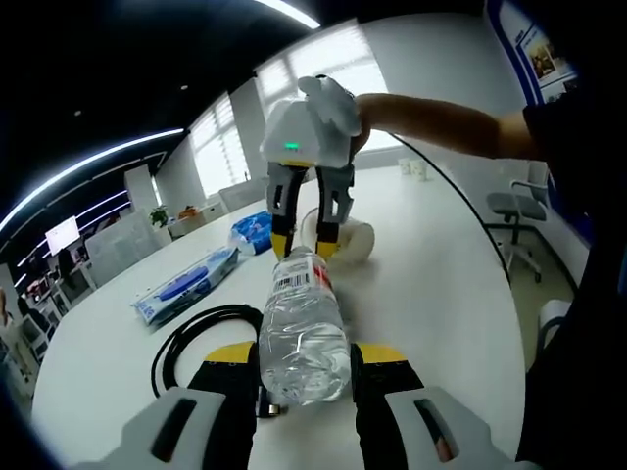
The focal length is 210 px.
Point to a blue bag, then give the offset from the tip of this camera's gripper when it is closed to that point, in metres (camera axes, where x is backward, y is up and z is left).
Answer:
(253, 230), offset (-0.283, 0.088, 0.113)

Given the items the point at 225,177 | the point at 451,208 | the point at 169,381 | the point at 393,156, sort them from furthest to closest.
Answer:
the point at 225,177, the point at 393,156, the point at 451,208, the point at 169,381

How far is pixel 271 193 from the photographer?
0.214 metres

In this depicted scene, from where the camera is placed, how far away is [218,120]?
301.3cm

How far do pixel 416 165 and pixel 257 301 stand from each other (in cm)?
80.5

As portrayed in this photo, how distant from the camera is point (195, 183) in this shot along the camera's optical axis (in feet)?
13.487

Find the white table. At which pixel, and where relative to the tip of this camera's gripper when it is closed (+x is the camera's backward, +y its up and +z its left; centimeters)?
(441, 284), offset (-5.2, 1.5, -13.4)

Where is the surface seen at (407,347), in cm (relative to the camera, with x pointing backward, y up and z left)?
(-12.9, -7.2, -7.2)

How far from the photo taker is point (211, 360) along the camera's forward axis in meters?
0.078

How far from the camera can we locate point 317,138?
0.129 metres

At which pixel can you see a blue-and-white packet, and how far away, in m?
(187, 286), 0.281 m

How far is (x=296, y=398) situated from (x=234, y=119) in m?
3.653

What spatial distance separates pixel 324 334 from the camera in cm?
10.6

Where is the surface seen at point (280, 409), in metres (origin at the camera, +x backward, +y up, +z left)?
(-0.106, -0.107, 0.020)

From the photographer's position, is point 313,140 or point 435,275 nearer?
point 313,140

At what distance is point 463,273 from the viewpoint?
176mm

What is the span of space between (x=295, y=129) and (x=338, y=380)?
0.516ft

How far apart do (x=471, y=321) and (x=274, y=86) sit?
123.93 inches

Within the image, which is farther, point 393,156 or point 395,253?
point 393,156

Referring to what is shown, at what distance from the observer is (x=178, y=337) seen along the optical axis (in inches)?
7.19
